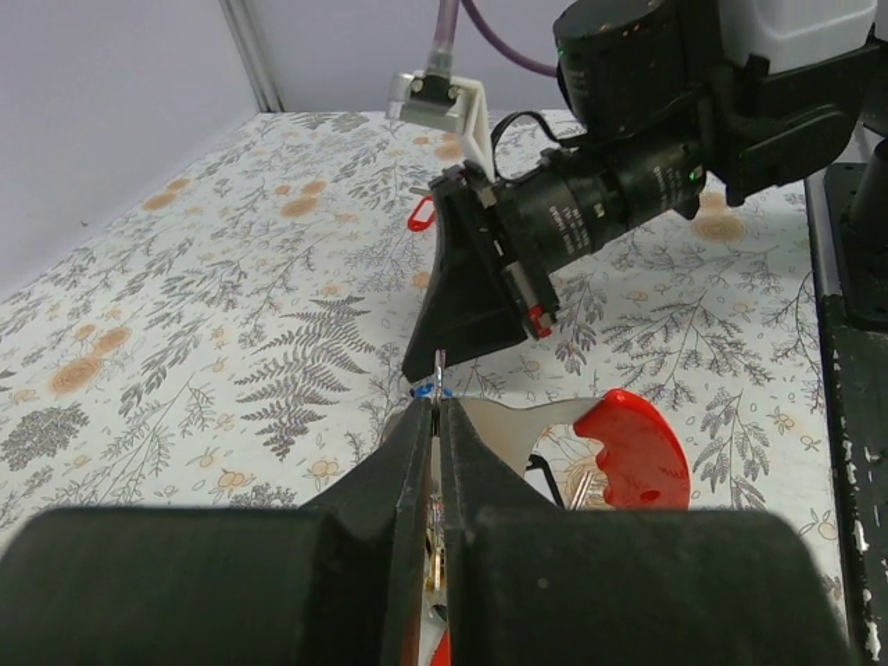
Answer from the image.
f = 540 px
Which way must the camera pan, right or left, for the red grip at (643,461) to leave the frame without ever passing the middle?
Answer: Left.
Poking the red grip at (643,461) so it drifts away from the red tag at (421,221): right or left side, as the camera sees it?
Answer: Left.
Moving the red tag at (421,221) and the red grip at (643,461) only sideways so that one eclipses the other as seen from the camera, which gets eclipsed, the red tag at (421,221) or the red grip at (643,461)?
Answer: The red tag.
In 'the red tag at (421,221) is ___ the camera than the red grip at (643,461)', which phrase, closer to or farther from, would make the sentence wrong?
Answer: Closer to.
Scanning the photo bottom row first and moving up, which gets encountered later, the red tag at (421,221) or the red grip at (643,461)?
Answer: The red tag.
